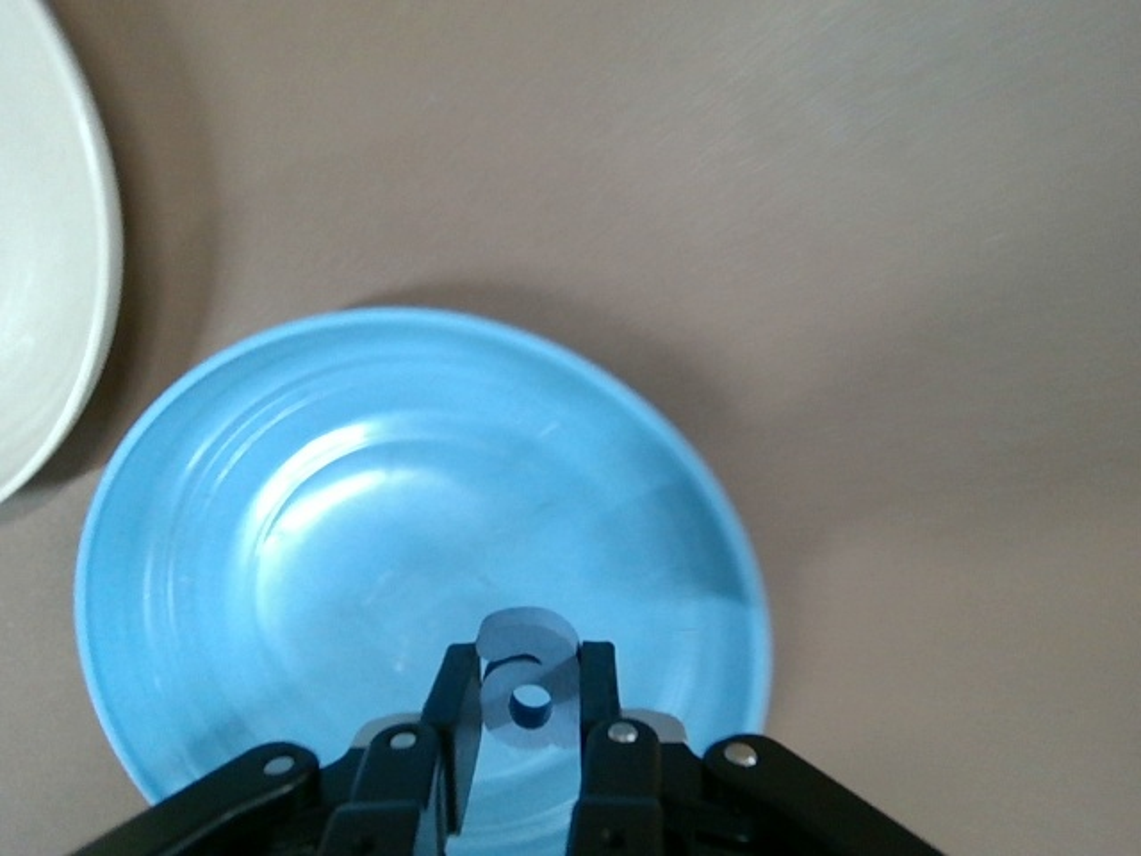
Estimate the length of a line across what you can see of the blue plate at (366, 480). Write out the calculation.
Actual size ≈ 18.6 cm
Edge pixels: (77, 571), (732, 511)
Apparent size = √((732 - 77)² + (571 - 511)²) = 658 px
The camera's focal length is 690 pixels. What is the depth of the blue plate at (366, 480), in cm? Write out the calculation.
Distance = focal length × actual size / apparent size = 690 × 18.6 / 658 = 19.5 cm
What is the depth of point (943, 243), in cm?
18.4
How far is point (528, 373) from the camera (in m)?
0.187
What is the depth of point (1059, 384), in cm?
19.1
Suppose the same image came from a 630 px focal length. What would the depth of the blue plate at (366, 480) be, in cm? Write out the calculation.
Distance = focal length × actual size / apparent size = 630 × 18.6 / 658 = 17.8 cm
